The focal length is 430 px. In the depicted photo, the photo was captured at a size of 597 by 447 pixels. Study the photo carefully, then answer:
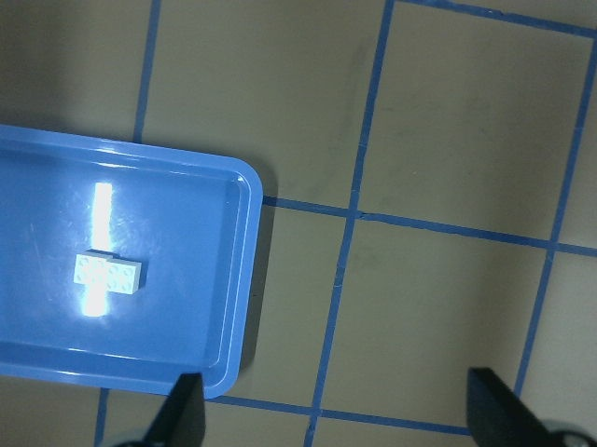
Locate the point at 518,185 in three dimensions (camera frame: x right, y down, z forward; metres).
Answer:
(0.248, -0.044, 0.490)

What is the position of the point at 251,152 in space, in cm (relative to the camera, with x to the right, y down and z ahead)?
(-5.3, -8.0, 47.4)

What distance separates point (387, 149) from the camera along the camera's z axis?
479mm

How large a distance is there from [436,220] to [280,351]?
0.769ft

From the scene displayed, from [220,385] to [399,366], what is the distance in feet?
0.685

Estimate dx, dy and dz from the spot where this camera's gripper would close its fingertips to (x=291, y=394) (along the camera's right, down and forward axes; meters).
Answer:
(-0.022, 0.143, 0.351)

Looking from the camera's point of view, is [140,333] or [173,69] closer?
[173,69]

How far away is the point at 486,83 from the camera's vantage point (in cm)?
47.4

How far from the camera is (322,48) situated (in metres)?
0.462

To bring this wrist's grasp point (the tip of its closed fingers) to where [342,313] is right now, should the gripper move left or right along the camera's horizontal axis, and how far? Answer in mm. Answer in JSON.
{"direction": "right", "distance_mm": 38}

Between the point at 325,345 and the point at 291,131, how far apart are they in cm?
24.8

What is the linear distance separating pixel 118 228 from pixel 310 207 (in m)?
0.213

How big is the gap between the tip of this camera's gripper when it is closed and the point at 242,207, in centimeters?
32.2

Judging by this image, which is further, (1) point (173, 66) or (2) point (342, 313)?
(2) point (342, 313)

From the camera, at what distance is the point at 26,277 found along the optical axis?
481 millimetres

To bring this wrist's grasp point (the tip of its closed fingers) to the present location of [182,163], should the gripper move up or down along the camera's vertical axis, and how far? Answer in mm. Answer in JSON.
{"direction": "up", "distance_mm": 121}

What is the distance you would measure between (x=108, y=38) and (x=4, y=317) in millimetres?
330

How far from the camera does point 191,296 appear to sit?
490mm

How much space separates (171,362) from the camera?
1.635 ft

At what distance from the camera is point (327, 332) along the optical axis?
50.4cm

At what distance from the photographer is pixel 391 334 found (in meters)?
0.507

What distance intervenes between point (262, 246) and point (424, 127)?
0.732 feet

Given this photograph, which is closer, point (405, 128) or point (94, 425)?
point (405, 128)

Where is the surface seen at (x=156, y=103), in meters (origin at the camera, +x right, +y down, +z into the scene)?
(-0.153, -0.130, 0.463)

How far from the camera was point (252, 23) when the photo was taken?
0.456m
